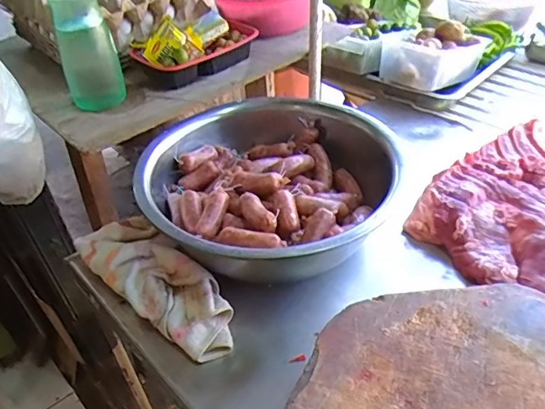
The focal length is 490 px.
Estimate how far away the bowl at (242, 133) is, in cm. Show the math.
Endpoints: (132, 189), (399, 189)
True span ≈ 40.0 cm
Span in pixels = 399 - 132 = 267 px
Distance from the camera = focal length × true span / span in pixels = 490 × 40.0 / 267 = 73.4 cm
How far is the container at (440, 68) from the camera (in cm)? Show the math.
Endpoints: (379, 64), (478, 65)
True span ≈ 21.1 cm
Span in pixels = √((478 - 379)² + (65 - 64)²) = 99 px
Distance from the camera = focal length × true span / span in pixels = 490 × 21.1 / 99 = 104.4 cm
